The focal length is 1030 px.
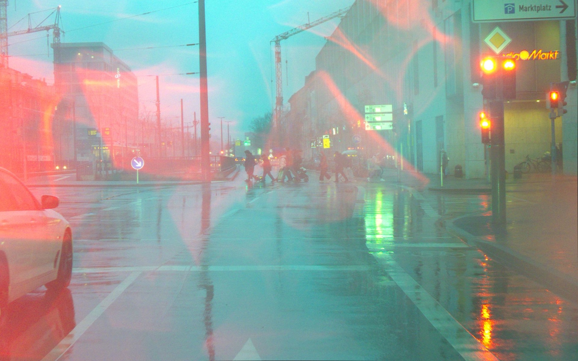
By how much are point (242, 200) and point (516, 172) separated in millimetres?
19071

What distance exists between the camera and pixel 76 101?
160 ft

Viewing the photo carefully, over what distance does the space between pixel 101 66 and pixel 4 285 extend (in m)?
41.8

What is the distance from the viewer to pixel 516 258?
14.3 metres

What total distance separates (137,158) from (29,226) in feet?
131

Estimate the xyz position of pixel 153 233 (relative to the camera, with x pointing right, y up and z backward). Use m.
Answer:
(-6.39, -2.72, -49.44)

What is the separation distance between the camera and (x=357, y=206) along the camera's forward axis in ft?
219

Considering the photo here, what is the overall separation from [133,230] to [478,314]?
101 feet

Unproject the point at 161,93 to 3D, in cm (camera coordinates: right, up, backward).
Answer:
(-600, 396, -4932)

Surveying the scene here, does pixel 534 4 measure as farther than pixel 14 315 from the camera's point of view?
Yes

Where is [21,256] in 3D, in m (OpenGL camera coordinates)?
(-2.39, -0.71, -9.30)

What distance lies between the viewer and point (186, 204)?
163 ft

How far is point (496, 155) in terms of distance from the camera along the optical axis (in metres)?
60.7

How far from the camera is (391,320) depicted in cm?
6607

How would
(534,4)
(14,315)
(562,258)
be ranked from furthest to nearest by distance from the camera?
1. (534,4)
2. (562,258)
3. (14,315)

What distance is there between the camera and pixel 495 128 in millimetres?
48726

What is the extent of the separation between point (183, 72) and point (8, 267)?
138 feet

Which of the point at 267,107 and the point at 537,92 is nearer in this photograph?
the point at 537,92

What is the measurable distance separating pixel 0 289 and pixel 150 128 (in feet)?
137

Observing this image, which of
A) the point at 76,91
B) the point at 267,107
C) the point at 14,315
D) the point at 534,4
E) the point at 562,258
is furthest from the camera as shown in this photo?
the point at 267,107

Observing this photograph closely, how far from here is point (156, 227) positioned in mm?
49386

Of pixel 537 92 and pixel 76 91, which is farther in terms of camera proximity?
pixel 537 92

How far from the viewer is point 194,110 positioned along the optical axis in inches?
1948
